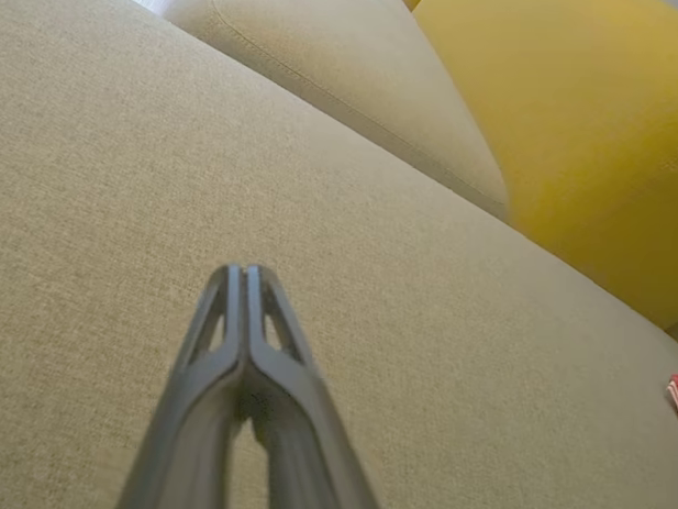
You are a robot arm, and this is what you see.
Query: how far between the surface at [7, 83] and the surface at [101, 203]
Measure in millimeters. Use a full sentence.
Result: The distance of the surface at [7, 83] from the surface at [101, 203] is about 86 millimetres.
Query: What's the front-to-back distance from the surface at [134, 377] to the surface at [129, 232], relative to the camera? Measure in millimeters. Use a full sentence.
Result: The depth of the surface at [129, 232] exceeds that of the surface at [134, 377] by 38 millimetres.
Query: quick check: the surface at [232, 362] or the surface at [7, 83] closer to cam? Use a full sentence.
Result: In the comparison between the surface at [232, 362] and the surface at [7, 83], the closer to the camera is the surface at [232, 362].
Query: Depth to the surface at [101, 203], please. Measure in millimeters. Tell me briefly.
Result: The scene depth at the surface at [101, 203] is 232 millimetres.
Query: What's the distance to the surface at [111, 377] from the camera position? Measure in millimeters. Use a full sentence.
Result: The z-distance from the camera to the surface at [111, 377] is 189 millimetres.
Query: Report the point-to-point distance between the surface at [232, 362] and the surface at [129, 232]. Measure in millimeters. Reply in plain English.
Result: Straight-line distance, the surface at [232, 362] to the surface at [129, 232]: 176 millimetres.
